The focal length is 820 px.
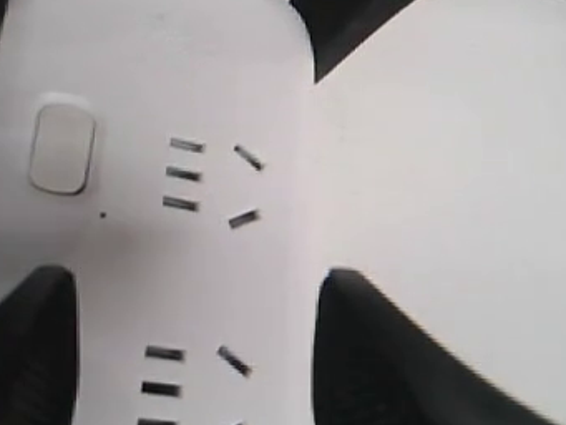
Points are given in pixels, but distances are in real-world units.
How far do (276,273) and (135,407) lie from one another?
0.129 feet

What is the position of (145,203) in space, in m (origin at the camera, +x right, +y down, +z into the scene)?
(-0.027, -0.002, 0.159)

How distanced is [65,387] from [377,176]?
133 mm

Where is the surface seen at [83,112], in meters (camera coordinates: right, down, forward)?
(-0.039, -0.020, 0.157)

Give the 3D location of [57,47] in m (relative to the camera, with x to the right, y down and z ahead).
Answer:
(-0.045, -0.033, 0.158)

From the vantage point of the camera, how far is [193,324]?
158 millimetres

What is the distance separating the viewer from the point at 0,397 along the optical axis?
79mm

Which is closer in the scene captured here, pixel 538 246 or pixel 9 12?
pixel 9 12

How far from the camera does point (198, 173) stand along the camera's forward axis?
0.544ft

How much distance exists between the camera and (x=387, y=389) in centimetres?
9.0

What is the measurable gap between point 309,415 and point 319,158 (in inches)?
2.92

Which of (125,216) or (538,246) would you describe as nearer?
(125,216)

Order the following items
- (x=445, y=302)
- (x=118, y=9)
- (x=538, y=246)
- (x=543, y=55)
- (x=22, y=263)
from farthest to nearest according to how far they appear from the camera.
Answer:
(x=543, y=55) → (x=538, y=246) → (x=445, y=302) → (x=118, y=9) → (x=22, y=263)

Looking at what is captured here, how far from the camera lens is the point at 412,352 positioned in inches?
3.75

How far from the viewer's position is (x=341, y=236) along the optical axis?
21.6cm

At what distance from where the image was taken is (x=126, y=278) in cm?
15.4

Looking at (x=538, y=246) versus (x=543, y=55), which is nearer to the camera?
(x=538, y=246)

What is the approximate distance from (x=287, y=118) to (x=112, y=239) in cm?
5.0

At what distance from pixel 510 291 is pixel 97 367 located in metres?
0.13

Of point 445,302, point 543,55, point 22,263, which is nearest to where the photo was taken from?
point 22,263

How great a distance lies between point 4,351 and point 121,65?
3.48 inches

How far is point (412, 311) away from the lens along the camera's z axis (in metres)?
0.22

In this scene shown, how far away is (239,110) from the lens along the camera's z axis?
0.572 ft
